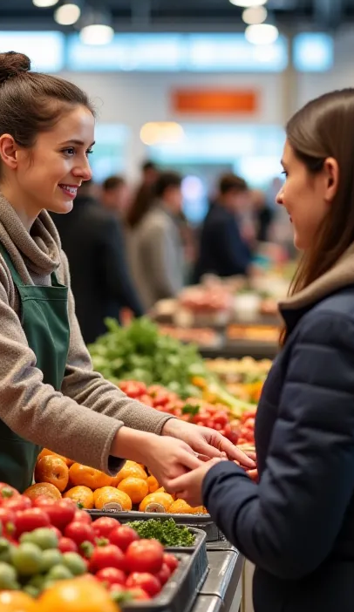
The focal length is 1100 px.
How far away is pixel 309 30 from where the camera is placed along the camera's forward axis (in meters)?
20.1

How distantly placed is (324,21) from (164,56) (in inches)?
136

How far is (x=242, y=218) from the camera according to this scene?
1639 cm

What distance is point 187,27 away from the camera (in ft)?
68.9

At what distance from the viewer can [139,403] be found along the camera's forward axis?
283 centimetres

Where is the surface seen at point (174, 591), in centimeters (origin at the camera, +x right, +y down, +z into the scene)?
(0, 51, 198)

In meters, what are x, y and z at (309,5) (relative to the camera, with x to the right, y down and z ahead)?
(2.42, -5.50, 19.98)

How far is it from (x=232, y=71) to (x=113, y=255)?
14871 mm

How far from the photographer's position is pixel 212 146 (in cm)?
2210

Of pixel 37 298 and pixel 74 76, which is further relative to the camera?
pixel 74 76

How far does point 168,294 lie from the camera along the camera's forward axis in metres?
10.1

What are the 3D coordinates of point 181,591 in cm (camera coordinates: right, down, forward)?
(1, 52, 204)

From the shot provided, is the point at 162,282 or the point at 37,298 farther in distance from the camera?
the point at 162,282

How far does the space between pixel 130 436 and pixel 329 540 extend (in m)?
0.72

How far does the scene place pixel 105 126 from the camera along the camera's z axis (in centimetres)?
2199

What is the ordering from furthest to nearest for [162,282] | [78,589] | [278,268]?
[278,268] → [162,282] → [78,589]

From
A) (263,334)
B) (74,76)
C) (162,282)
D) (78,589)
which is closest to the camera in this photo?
(78,589)

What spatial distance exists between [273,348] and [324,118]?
5.88 metres

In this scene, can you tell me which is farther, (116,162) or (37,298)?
(116,162)

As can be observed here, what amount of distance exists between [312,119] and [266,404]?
0.52m

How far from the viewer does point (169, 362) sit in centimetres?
535

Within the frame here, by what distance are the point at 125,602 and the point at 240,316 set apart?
23.2 ft

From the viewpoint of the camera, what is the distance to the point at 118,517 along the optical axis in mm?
2623
